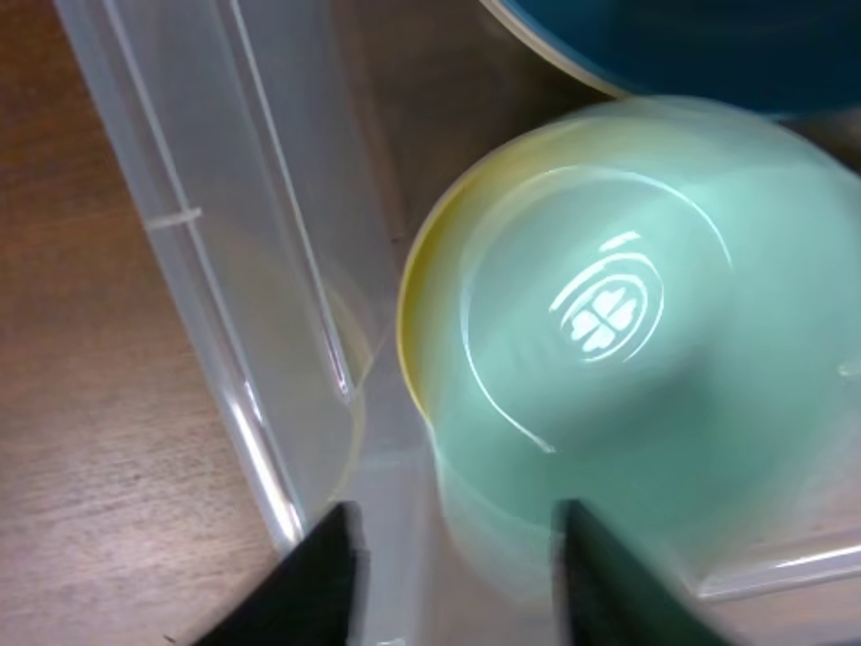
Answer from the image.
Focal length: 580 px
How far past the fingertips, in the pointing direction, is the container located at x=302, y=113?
Roughly 15 centimeters.

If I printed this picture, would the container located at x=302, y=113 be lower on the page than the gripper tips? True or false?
False.

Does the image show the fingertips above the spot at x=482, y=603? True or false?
True.

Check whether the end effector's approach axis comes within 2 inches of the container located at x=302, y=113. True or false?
False.

